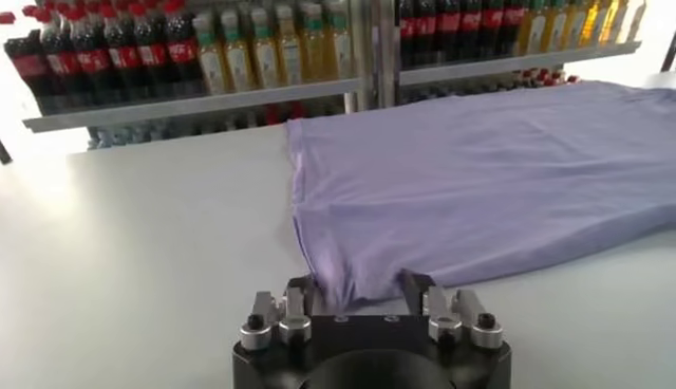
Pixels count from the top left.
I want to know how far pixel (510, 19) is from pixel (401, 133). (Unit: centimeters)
85.9 cm
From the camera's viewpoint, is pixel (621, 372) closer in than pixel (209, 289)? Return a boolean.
true
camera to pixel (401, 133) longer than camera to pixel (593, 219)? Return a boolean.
true
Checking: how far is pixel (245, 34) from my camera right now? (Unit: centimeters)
94.4 cm
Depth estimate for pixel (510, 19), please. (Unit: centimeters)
104.0 cm
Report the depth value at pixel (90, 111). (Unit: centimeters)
90.0 cm
